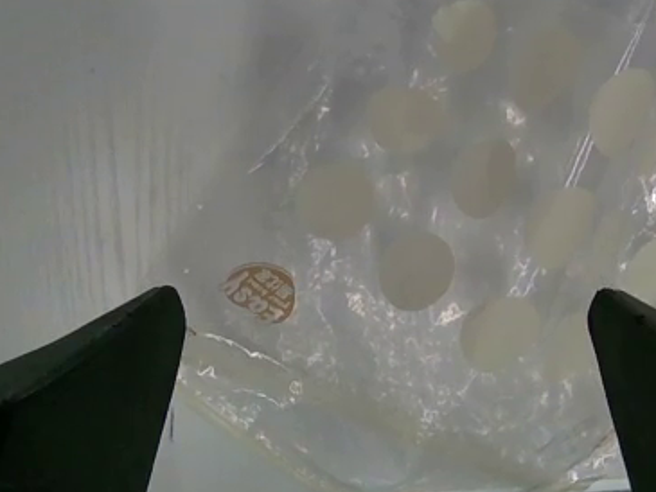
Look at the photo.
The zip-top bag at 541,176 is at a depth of 32 centimeters.
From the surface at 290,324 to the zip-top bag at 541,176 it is 14 centimeters.
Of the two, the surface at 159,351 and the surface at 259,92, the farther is the surface at 259,92.
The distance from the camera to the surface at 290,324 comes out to 33 centimeters.
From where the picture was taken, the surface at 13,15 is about 29 centimeters away.
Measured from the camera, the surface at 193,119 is 31 centimeters away.
